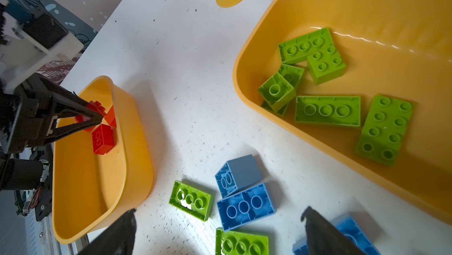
In a depth map where nearer surfaces are rendered brighter, which of the red lego at (102, 140) or the green lego at (386, 124) would appear darker?
=> the red lego
Someone faces the lens and wants the blue lego at (248, 205). Starting from the green lego at (386, 124), which way should they reach, their left or right?
=> right
Suppose someone at the camera is told the blue lego at (248, 205) is leftward of the green lego at (386, 124). Were they told the truth?
=> yes
Which side of the image centre has room free of the blue brick at (347, 226), left or right?
=> left
If you number the objects in this photo along a horizontal line so that the blue brick at (347, 226) gets a smaller number than the red lego at (102, 140), do you start counting from the right or left?
=> right
Would a gripper entering from the right border of the photo reach the red lego at (102, 140) sooner than one entering from the left border?
=> no
